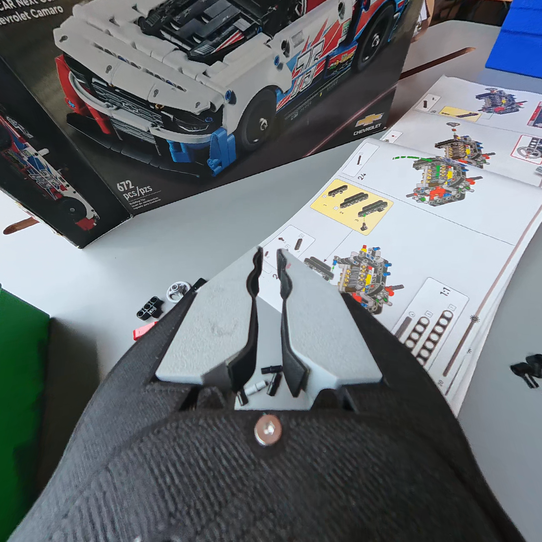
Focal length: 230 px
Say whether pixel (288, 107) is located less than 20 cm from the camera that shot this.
no
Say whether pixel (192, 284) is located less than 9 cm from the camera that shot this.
no
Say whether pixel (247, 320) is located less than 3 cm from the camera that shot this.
no
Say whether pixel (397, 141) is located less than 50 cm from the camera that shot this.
yes
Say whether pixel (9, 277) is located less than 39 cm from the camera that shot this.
yes
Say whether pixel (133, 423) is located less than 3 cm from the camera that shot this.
no
